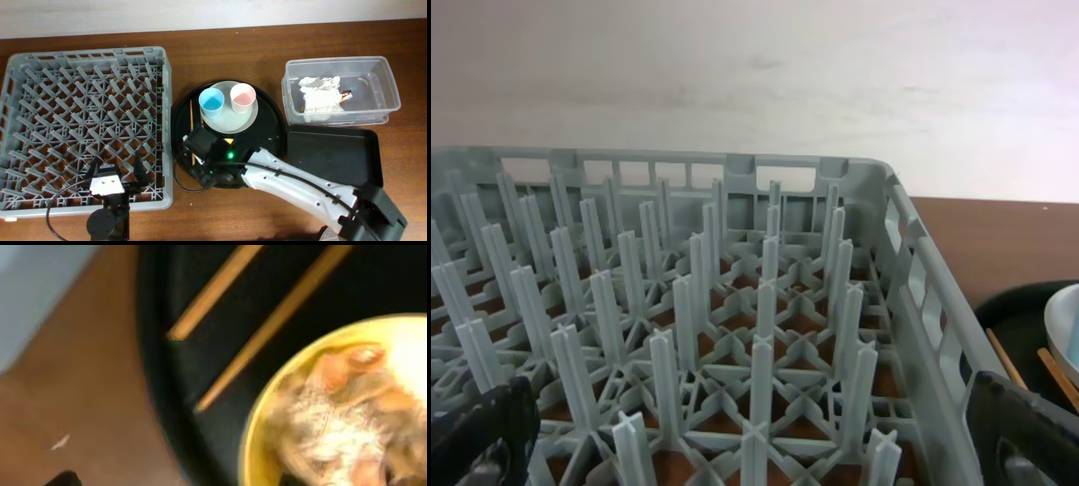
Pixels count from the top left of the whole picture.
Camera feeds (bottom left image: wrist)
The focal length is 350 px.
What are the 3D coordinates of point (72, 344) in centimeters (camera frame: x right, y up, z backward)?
(-8.1, 1.2, -19.3)

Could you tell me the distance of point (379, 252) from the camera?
0.18 metres

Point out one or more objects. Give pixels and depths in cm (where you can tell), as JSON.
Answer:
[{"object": "chopsticks", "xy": [250, 247], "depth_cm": 18.1}, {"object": "yellow bowl", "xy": [374, 437]}]

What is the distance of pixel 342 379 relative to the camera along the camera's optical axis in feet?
0.53

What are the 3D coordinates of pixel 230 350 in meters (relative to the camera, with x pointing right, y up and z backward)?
(0.008, 0.008, -0.188)

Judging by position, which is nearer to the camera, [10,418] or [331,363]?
[331,363]

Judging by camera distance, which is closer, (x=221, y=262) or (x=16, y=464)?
(x=221, y=262)

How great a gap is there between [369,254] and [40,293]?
0.540 ft

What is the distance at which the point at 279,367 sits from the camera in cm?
19.0

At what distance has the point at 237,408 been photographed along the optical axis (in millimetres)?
194

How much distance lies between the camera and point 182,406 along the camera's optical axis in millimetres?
189

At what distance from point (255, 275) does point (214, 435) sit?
3.48 inches

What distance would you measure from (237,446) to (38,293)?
0.431ft

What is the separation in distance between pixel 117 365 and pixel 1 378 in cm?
7.3

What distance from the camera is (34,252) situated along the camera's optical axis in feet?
0.47

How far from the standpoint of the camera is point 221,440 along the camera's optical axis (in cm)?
19.7

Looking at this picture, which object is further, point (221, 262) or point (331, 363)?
point (221, 262)

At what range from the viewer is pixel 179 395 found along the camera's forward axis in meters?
0.19
